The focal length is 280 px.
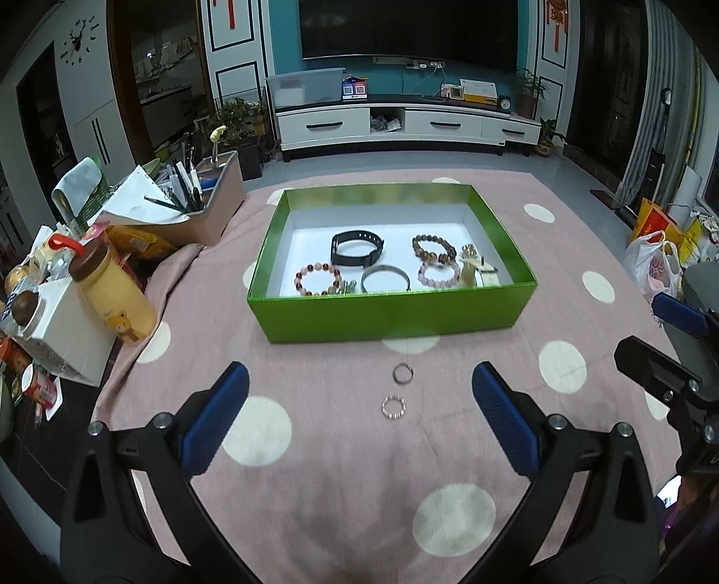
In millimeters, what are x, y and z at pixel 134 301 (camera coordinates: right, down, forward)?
(-283, 22, 261)

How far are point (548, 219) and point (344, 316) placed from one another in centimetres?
45.5

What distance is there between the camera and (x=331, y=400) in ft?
0.780

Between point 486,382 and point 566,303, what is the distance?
0.309m

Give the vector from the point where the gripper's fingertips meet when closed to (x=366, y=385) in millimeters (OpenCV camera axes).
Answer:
(6, 60, 117)

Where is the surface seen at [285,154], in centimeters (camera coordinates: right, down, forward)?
(-50.8, -89.6, 170.7)

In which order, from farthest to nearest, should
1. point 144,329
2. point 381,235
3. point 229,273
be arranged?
1. point 381,235
2. point 229,273
3. point 144,329

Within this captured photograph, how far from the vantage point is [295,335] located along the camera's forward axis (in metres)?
0.268

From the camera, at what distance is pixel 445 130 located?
5.471 feet

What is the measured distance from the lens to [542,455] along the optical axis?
0.176 feet

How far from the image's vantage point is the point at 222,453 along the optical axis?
0.643 feet

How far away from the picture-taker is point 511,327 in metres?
0.282

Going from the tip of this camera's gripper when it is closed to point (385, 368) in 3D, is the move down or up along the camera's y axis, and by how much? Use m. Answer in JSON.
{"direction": "down", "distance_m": 0.046}

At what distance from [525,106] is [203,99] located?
363.4 cm

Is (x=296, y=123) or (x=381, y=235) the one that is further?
(x=296, y=123)

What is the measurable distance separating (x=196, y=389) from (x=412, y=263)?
301mm

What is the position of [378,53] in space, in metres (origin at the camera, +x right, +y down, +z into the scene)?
(0.134, -1.613, 1.427)

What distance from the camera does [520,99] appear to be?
1.646 meters

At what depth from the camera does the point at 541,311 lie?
0.963 ft

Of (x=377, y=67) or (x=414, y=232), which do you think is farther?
(x=377, y=67)

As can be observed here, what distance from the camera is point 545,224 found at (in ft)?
1.395

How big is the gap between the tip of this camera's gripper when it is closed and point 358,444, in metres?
0.129

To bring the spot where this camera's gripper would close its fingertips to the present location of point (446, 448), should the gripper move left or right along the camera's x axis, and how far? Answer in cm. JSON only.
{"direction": "right", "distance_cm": 7.6}

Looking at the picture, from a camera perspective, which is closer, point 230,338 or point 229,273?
point 230,338

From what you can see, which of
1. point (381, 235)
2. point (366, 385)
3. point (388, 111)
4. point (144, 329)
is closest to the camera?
point (366, 385)

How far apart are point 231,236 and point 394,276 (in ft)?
0.914

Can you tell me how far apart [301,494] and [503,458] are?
0.178m
